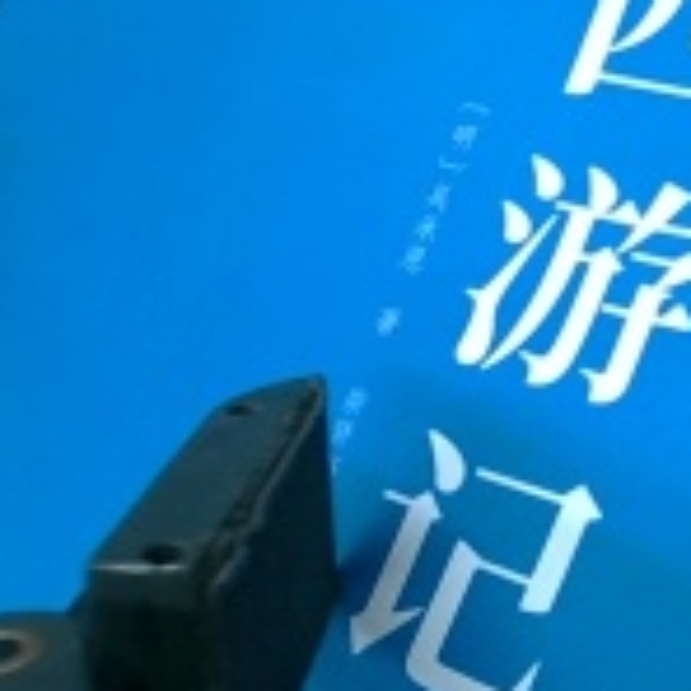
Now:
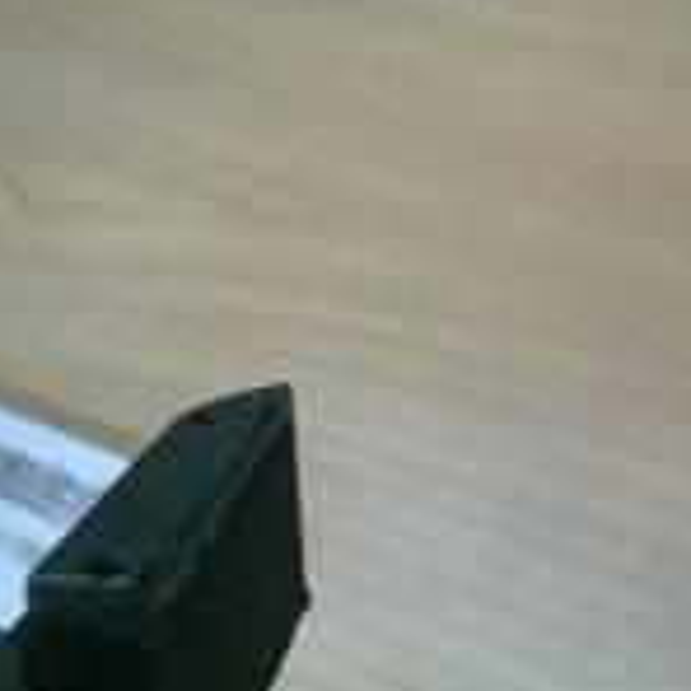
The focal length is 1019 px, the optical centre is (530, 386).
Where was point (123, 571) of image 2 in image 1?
on the gripper
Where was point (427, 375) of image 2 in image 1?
out of view
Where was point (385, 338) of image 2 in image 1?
out of view
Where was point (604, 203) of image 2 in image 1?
out of view
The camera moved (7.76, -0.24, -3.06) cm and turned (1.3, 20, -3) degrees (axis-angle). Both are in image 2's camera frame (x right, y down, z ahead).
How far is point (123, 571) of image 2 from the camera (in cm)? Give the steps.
Match in image 1: it moves with the camera, so can't triangulate
Depth ~ 6.2 cm
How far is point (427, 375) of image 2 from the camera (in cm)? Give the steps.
Match in image 1: out of view, so can't triangulate
Depth ~ 17.2 cm
